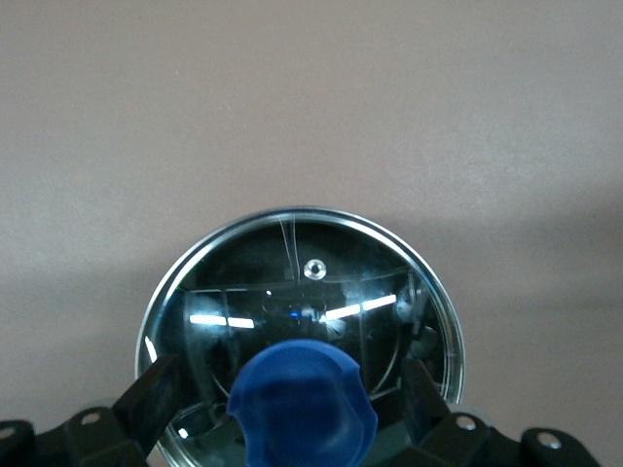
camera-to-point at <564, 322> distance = 29 centimetres
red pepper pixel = No red pepper in this image
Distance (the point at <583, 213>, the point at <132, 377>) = 36 centimetres
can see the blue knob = Y
